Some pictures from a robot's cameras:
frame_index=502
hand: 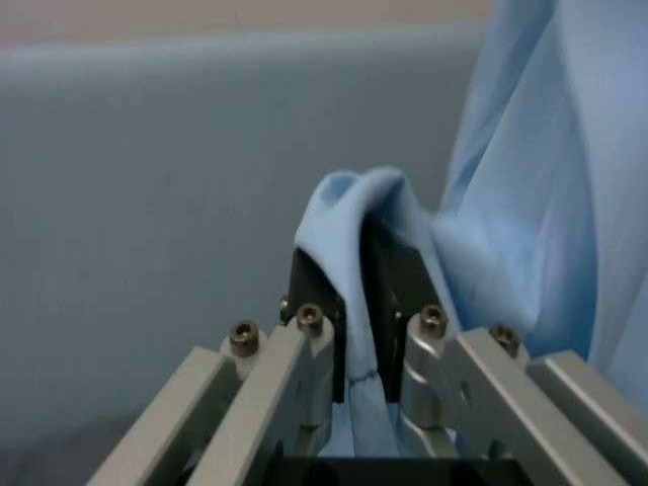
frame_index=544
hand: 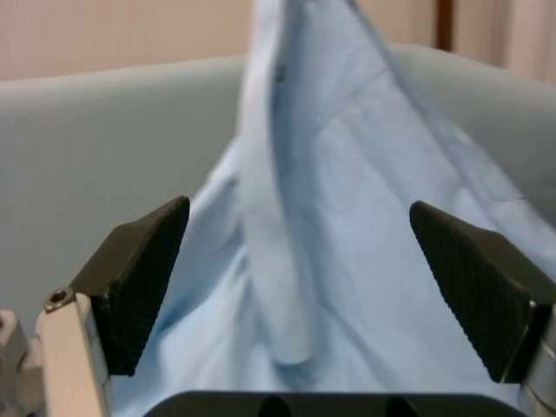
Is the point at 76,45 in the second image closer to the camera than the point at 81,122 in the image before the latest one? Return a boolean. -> false
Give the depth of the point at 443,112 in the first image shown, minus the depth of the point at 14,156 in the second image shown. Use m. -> 0.140 metres
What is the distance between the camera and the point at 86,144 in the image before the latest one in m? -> 0.395 metres
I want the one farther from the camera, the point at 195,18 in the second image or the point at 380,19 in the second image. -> the point at 380,19 in the second image
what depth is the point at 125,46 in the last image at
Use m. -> 0.550 metres
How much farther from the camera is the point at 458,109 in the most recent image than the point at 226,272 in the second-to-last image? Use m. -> 0.090 metres
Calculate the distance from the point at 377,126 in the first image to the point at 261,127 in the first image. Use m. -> 0.183 metres
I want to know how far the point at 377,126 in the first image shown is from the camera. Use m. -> 0.521 metres
